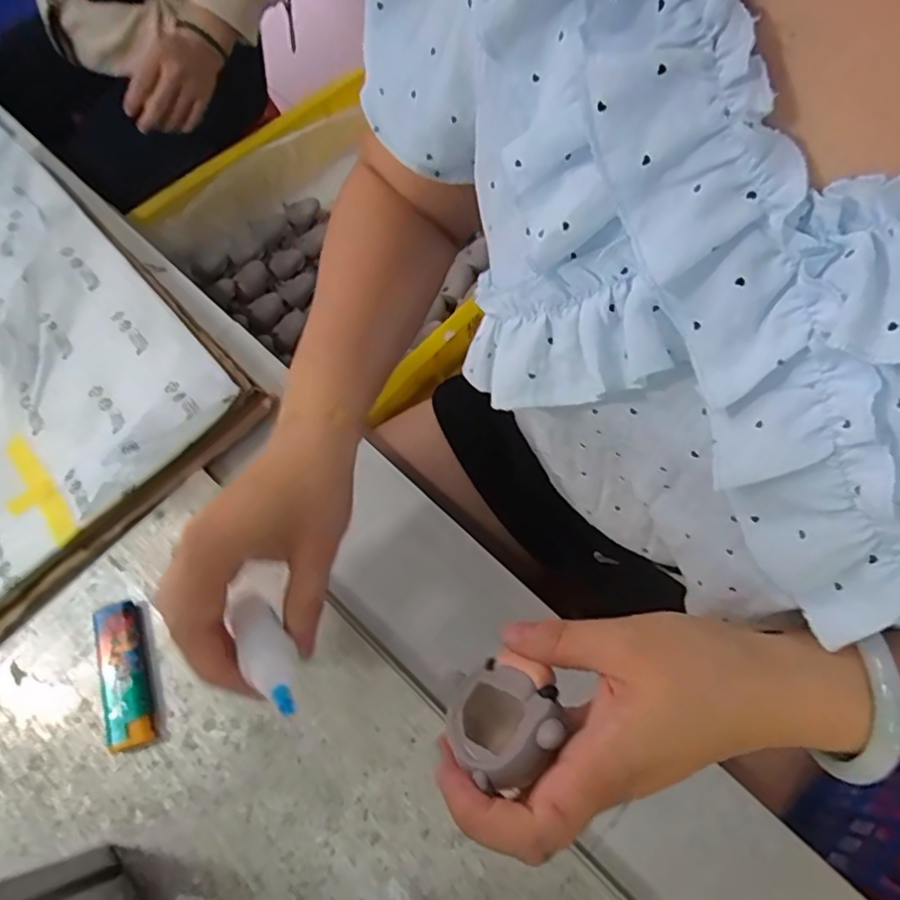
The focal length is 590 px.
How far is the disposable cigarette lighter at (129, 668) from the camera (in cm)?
33.1
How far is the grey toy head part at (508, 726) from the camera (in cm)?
23.1
